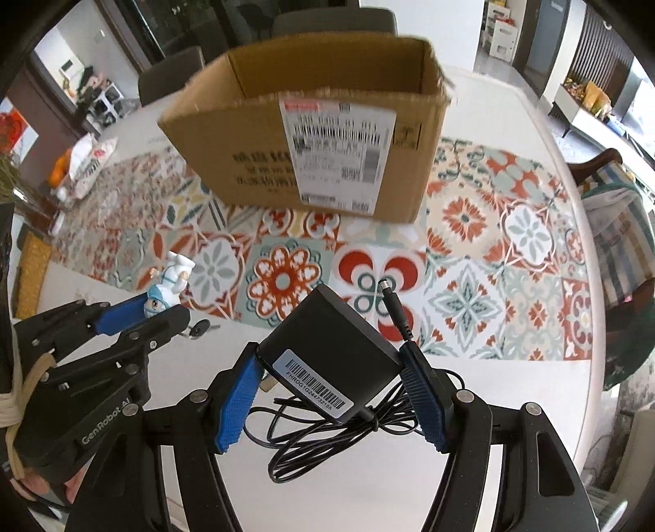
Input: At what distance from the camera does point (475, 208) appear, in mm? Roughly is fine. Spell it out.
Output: two hundred forty-eight millimetres
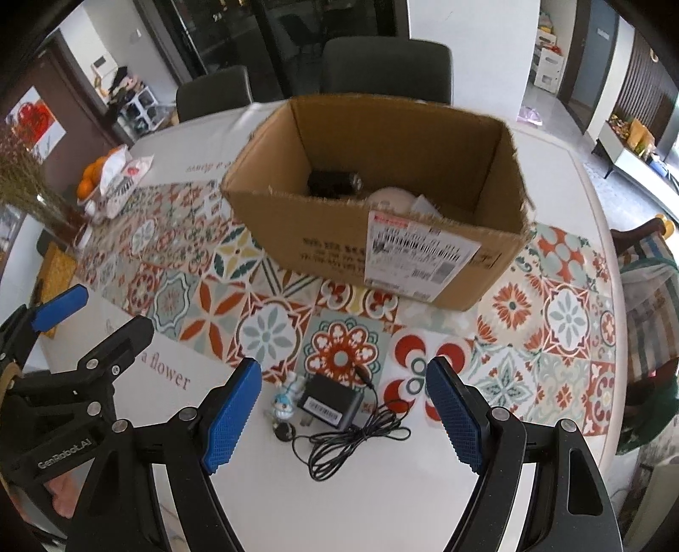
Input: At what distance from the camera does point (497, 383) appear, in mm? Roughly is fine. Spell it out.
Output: two hundred thirty-three millimetres
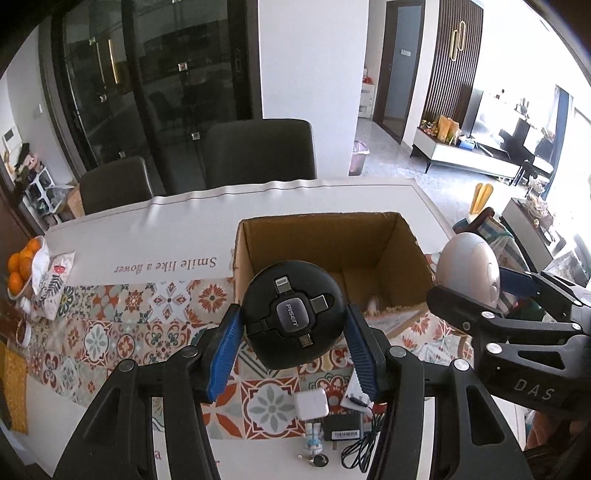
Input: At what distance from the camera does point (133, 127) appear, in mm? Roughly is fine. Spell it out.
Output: one thousand one hundred twenty-two millimetres
